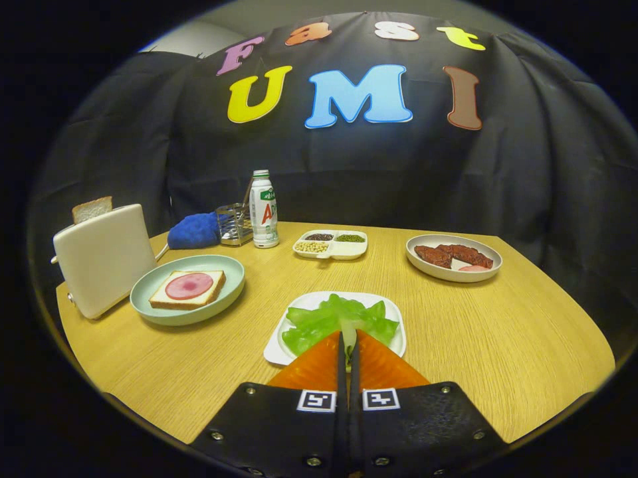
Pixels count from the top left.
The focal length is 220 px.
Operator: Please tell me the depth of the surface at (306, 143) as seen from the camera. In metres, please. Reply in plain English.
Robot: The surface at (306, 143) appears at a camera distance of 0.686 m.
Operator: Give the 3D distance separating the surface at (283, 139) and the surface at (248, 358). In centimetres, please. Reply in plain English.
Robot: A string stretched from the surface at (283, 139) to the surface at (248, 358) would measure 76.4 cm.
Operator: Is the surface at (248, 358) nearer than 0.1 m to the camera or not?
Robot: No
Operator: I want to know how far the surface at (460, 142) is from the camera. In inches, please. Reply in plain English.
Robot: Looking through the camera, the surface at (460, 142) is about 20.8 in away.
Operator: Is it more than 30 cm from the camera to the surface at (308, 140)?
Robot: Yes
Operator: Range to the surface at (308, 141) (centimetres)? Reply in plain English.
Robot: The range from the camera to the surface at (308, 141) is 68.4 cm.
